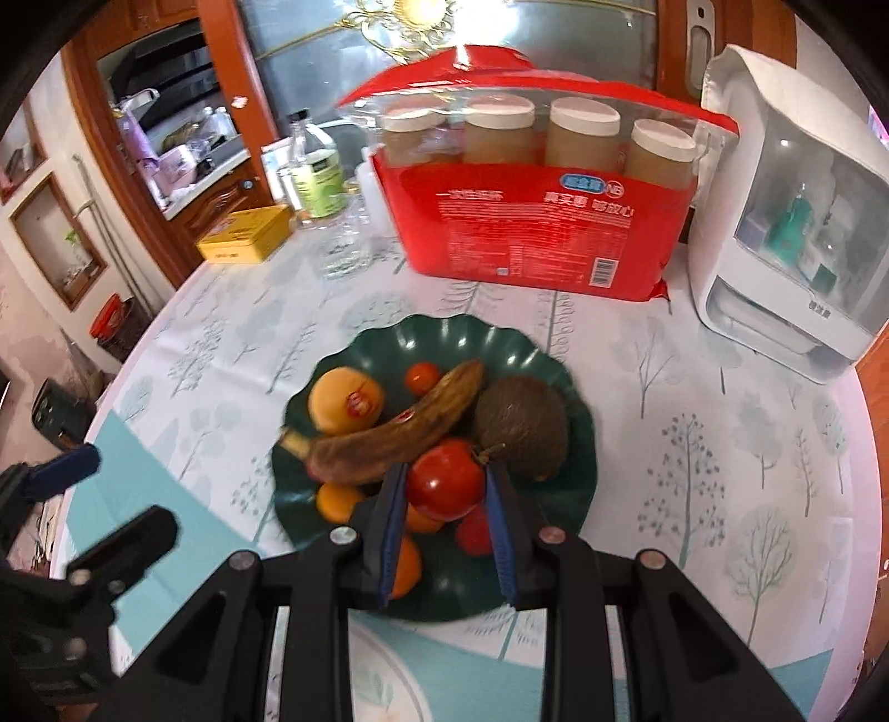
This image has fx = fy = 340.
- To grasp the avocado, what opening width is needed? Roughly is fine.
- 0.06m
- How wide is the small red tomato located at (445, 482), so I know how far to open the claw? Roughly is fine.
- 0.03m
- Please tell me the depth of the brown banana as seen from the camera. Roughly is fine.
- 0.21m
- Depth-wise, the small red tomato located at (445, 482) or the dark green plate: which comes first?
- the small red tomato
